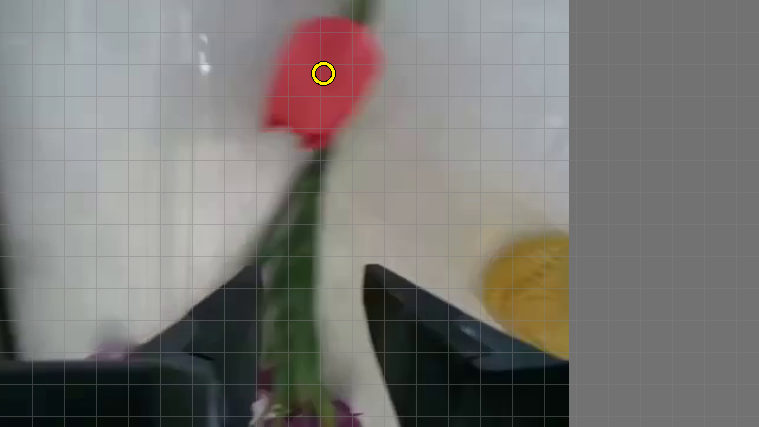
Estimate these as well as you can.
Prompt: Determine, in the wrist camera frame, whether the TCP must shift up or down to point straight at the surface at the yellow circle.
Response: Up.

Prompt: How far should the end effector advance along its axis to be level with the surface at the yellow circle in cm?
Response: Roughly 5.0 cm.

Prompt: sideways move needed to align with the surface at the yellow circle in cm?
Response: Right 0.6 cm.

